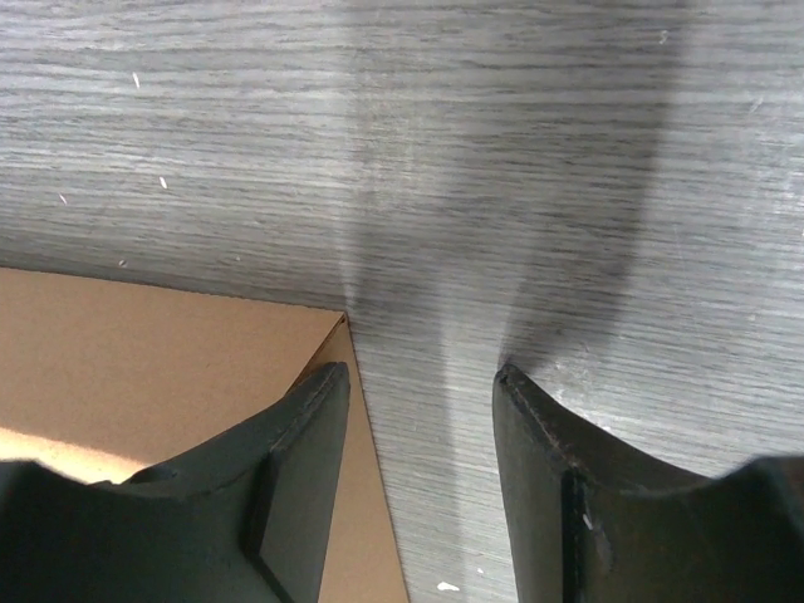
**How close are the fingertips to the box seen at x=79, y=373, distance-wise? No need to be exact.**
9 cm

